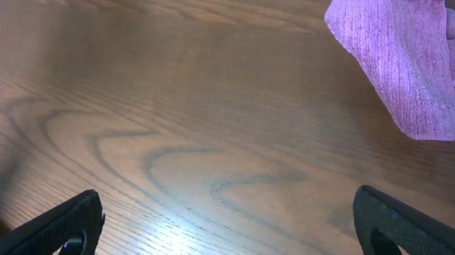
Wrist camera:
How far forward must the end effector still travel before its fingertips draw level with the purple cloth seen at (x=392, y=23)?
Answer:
Looks like 19.2 cm.
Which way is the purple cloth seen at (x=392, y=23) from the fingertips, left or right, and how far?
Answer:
Roughly 16.4 cm to the right for the purple cloth seen at (x=392, y=23).
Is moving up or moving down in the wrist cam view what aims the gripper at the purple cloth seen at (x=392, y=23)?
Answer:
Move up in the image.
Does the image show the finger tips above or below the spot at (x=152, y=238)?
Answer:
In the image, the finger tips are above the spot at (x=152, y=238).
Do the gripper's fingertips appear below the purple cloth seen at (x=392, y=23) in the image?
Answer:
Yes.
